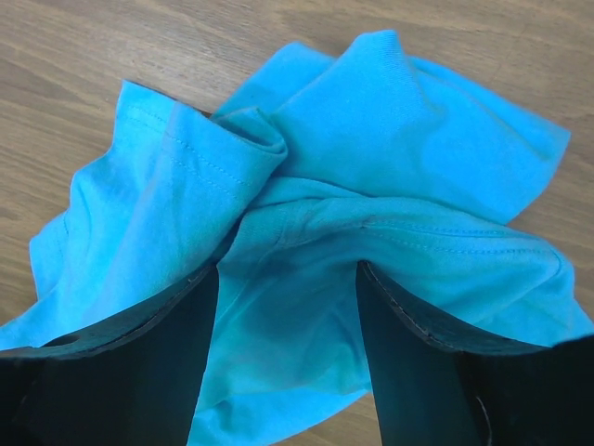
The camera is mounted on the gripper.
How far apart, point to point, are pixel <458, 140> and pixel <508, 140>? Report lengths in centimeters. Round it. 2 cm
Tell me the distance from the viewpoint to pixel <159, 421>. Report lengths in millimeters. 88 mm
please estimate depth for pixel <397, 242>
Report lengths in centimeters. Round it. 14 cm
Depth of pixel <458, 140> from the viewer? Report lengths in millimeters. 144 mm
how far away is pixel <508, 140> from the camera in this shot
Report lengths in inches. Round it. 6 in
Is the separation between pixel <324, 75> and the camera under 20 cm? yes
